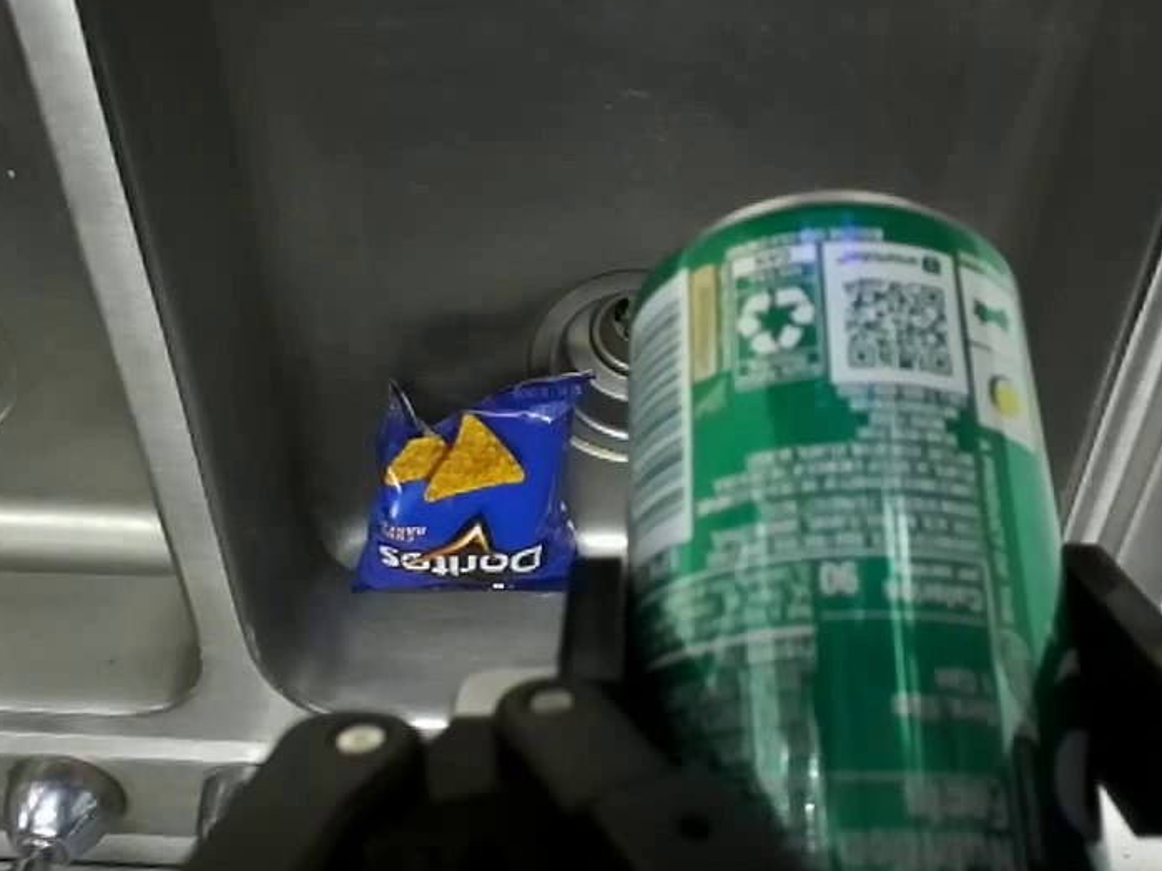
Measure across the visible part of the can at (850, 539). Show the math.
True size ≈ 5.3 cm
Edge pixels: (629, 539), (1059, 539)
Size in the image = 1059 − 629 = 430 px
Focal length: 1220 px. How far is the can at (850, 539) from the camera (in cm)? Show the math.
Depth = focal length × true size / size in the image = 1220 × 5.3 / 430 = 15.0 cm
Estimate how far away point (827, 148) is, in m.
0.51
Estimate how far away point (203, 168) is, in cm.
47.4
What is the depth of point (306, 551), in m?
0.62
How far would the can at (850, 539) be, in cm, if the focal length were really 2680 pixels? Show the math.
Depth = focal length × true size / size in the image = 2680 × 5.3 / 430 = 33.0 cm
